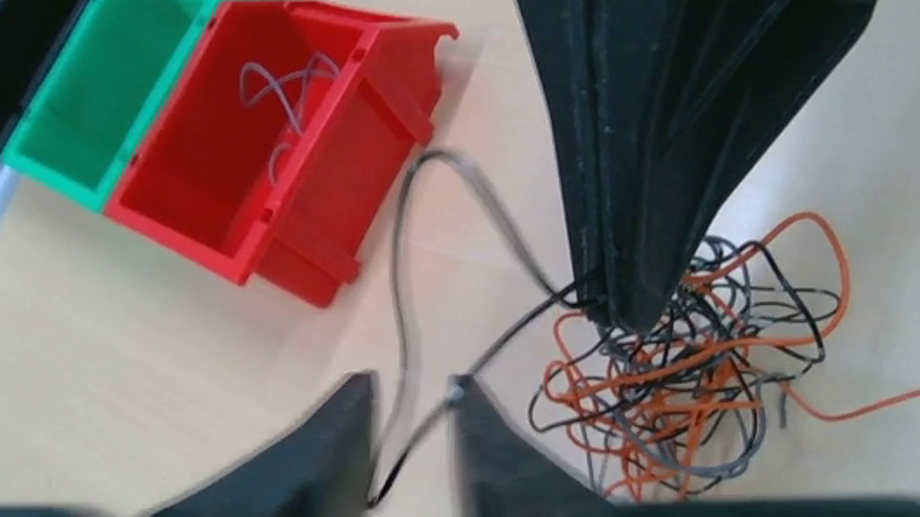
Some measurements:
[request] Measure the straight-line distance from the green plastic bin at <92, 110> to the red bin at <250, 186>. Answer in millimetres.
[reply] 129 millimetres.
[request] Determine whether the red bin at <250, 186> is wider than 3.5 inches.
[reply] Yes.
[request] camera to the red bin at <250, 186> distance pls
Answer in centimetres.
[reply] 43.0 centimetres.
